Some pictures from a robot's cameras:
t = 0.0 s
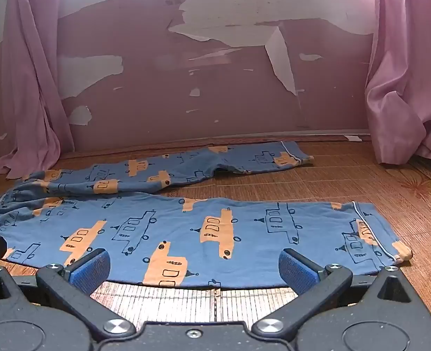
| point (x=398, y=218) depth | 31.1 cm |
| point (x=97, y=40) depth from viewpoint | 60.6 cm |
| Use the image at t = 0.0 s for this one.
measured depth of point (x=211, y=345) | 4.9 cm |
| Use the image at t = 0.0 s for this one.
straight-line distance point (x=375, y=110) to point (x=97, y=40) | 72.4 cm |
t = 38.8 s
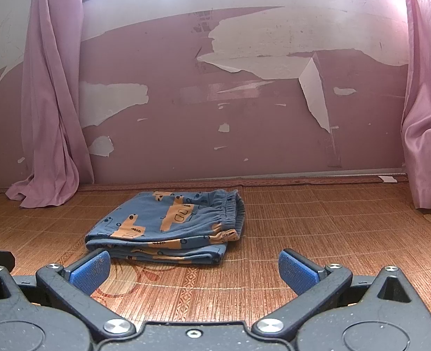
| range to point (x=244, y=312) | 23.5 cm |
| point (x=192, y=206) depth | 43.1 cm |
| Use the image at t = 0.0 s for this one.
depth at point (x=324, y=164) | 50.1 cm |
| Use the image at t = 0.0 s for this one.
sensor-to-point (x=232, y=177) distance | 46.6 cm |
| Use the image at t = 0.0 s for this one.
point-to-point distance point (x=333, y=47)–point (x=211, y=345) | 77.4 cm |
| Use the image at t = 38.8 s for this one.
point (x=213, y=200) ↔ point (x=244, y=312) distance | 21.5 cm |
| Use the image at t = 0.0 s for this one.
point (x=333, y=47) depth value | 62.2 cm |
